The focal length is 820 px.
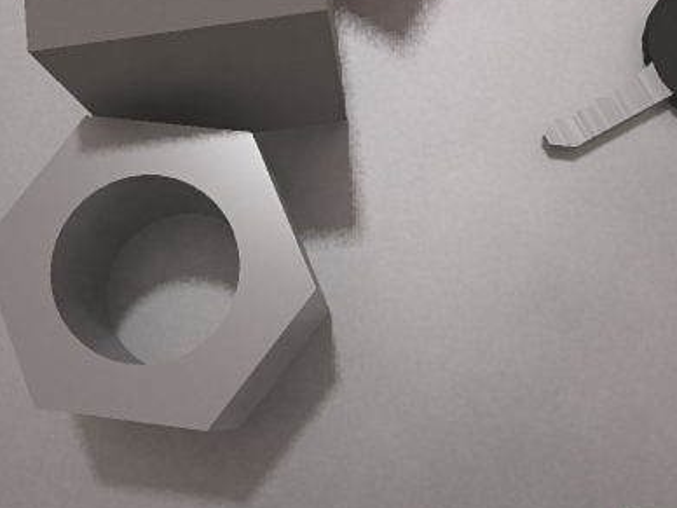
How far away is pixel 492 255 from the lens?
4.83 inches

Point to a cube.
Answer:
(184, 4)

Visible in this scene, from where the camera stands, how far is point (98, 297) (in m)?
0.122

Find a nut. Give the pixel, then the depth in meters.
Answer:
(84, 241), 0.115 meters

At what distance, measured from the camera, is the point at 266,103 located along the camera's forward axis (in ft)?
0.390

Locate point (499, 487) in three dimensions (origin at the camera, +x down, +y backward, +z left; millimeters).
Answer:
(34, -116, -23)

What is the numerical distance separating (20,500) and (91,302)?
0.104ft

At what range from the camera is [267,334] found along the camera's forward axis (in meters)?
0.102

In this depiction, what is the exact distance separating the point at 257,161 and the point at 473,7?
4.7cm

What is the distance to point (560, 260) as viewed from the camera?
122mm

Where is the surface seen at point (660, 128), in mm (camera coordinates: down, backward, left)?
(-19, -125, -48)

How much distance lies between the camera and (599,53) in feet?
0.419

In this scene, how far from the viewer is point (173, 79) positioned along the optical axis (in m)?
0.108

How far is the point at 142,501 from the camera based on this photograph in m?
0.119
